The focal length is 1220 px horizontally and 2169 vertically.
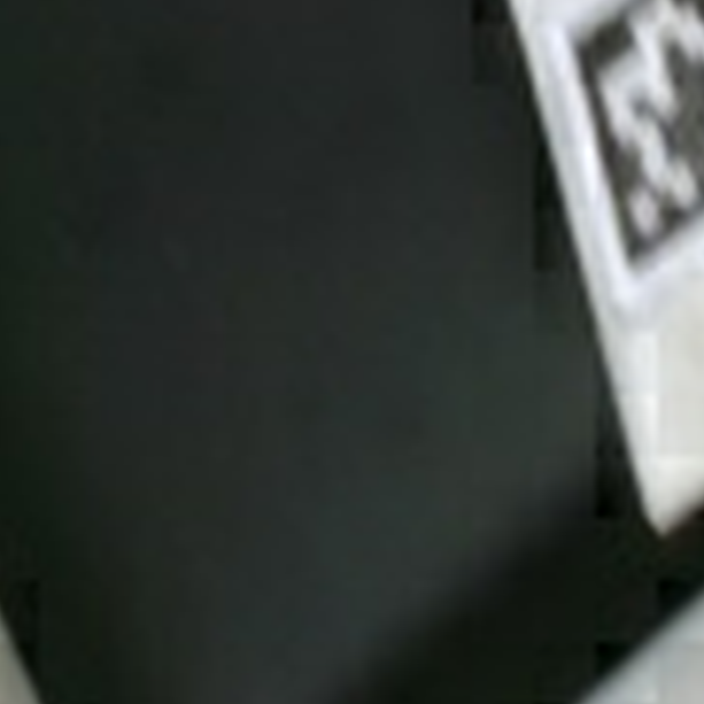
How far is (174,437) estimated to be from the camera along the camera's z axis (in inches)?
7.63

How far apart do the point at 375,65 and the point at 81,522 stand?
0.205 ft

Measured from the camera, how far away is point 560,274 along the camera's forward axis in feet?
0.60

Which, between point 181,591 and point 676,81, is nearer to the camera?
point 676,81

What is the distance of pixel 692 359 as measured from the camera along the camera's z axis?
0.15 m

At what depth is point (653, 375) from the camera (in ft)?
0.50

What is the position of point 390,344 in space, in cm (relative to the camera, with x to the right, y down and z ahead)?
(0.6, -0.1, 18.7)

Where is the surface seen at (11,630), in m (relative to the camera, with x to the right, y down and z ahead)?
(-0.054, 0.025, 0.203)

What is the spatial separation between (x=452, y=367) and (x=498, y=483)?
0.043 feet

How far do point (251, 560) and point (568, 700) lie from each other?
53 millimetres

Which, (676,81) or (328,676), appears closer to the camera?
(676,81)

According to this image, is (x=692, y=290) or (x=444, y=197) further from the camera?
(x=444, y=197)

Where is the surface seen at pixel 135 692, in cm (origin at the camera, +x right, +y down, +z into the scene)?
(-3.4, 3.1, 20.4)

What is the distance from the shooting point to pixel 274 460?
19.3cm

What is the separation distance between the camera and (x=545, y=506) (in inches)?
7.51

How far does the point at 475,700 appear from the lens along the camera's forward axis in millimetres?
199

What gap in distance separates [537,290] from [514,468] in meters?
0.02

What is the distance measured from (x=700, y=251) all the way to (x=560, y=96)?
0.02 metres

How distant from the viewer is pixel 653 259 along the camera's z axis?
0.15 meters

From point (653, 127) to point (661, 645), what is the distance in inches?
2.35

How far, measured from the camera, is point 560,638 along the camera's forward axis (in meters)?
0.20
